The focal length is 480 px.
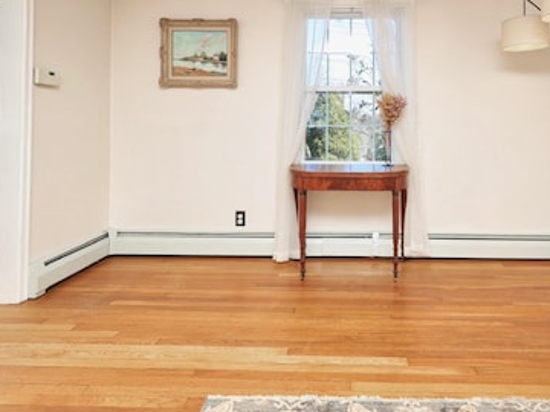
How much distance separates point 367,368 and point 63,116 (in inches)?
101

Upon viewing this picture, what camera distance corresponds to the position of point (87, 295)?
10.1ft

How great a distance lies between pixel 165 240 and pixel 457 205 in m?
2.42

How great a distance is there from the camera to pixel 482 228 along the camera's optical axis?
153 inches

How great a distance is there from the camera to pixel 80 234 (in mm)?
3593

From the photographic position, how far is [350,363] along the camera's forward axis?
7.00 feet

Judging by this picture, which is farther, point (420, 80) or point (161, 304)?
point (420, 80)

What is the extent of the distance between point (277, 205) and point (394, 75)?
54.6 inches

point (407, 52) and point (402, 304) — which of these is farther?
point (407, 52)

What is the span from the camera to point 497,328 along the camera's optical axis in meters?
2.53

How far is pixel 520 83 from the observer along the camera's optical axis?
3771 millimetres

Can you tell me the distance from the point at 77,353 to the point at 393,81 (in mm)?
2910

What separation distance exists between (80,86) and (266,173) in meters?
1.57

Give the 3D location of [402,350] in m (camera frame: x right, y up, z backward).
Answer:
(0.59, -0.67, -2.27)

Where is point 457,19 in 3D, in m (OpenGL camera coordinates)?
(1.46, 1.50, -3.76)

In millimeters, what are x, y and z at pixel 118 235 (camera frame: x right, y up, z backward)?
(-1323, -247, -4060)

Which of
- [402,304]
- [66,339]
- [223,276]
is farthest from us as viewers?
[223,276]

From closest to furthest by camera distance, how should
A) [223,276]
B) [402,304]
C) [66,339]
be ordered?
1. [66,339]
2. [402,304]
3. [223,276]

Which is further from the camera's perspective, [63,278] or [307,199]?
[307,199]

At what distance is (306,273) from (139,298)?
1199 mm

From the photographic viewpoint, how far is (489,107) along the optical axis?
3807mm

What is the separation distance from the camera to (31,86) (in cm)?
289

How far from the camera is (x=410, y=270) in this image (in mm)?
3600
